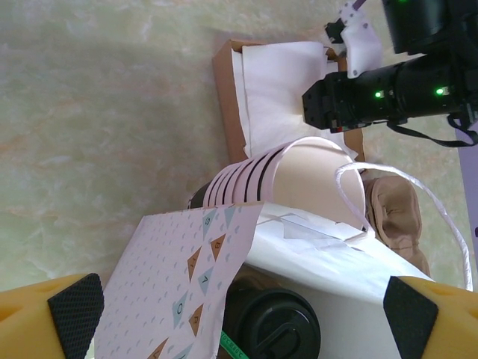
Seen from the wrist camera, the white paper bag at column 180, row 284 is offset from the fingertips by 3.2 centimetres to the left.
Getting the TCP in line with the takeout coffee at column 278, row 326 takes 3.2 centimetres to the right and 16.6 centimetres down.
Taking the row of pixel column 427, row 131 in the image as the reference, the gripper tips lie below it.
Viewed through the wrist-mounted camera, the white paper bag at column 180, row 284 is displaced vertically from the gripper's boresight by 4.6 centimetres down.
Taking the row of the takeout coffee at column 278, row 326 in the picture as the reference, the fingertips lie above it.
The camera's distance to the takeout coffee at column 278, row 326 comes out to 25.8 centimetres.
